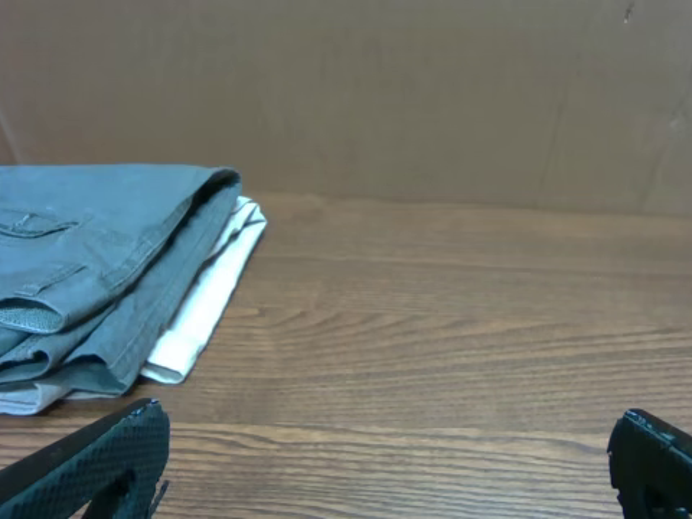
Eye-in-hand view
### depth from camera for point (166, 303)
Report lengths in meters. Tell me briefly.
Depth: 0.352 m.

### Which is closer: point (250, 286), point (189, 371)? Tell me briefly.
Point (189, 371) is closer to the camera.

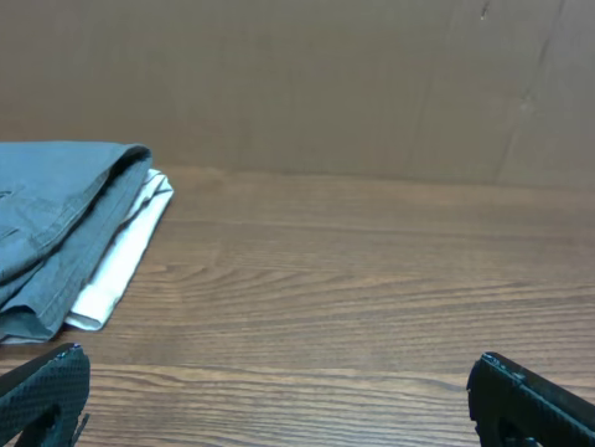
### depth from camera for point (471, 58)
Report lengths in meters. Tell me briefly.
Depth: 0.547 m.

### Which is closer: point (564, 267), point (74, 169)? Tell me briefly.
Point (74, 169) is closer to the camera.

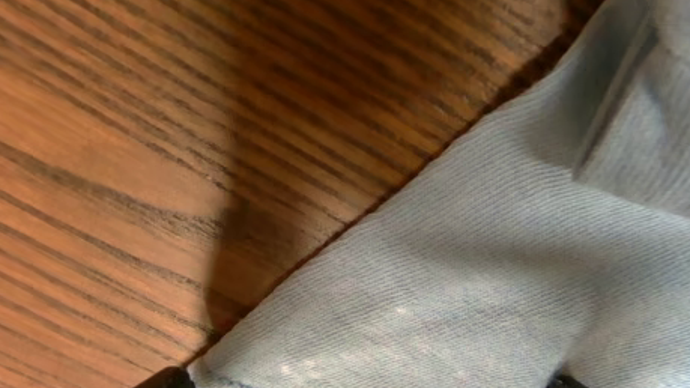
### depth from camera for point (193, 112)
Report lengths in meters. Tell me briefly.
Depth: 0.078 m.

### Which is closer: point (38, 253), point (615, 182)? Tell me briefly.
Point (615, 182) is closer to the camera.

